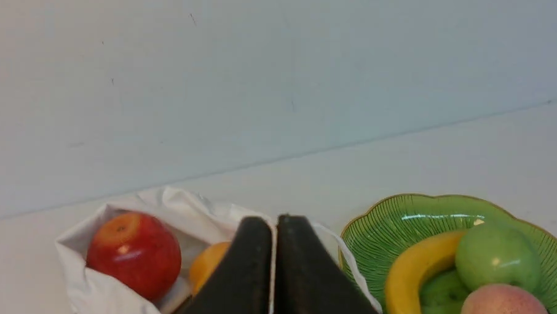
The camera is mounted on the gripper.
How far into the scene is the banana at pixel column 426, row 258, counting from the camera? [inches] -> 22.6 in.
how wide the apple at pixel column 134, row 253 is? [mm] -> 80 mm.
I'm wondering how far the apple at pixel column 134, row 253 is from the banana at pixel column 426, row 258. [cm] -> 29.9 cm.
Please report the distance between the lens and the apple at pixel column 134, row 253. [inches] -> 18.2 in.
